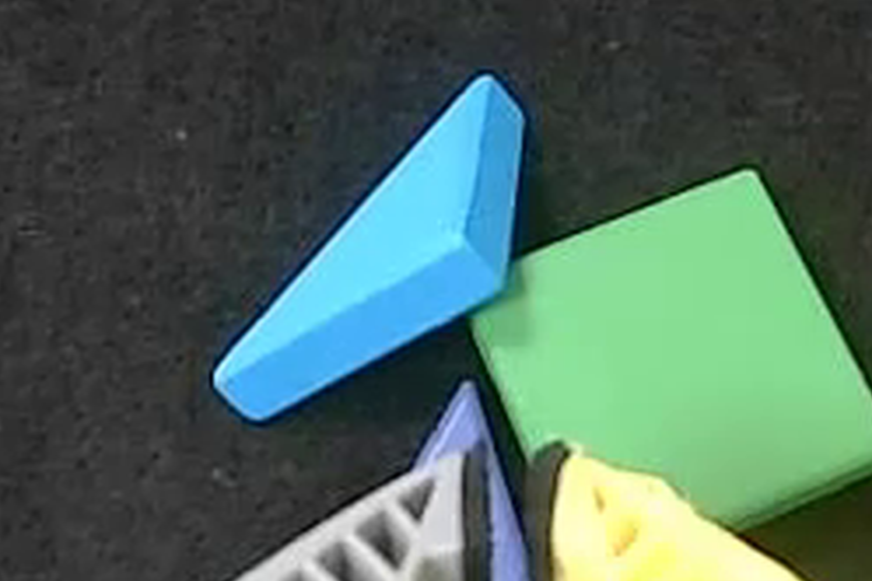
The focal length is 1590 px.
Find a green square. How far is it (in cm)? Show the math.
Location: (663, 341)
Edges: (601, 227), (748, 522)
Size in the image = √((748 − 601)² + (522 − 227)²) = 330 px
Physical size ≈ 3.5 cm
Distance = focal length × physical size ÷ size in the image = 1590 × 3.5 ÷ 330 = 16.9 cm
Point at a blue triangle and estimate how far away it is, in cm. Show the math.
Location: (421, 253)
Edges: (276, 416), (520, 146)
Size in the image = √((520 − 276)² + (416 − 146)²) = 364 px
Physical size ≈ 4.0 cm
Distance = focal length × physical size ÷ size in the image = 1590 × 4.0 ÷ 364 = 17.5 cm
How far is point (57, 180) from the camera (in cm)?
18.7
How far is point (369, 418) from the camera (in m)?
0.175
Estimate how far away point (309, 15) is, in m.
0.196
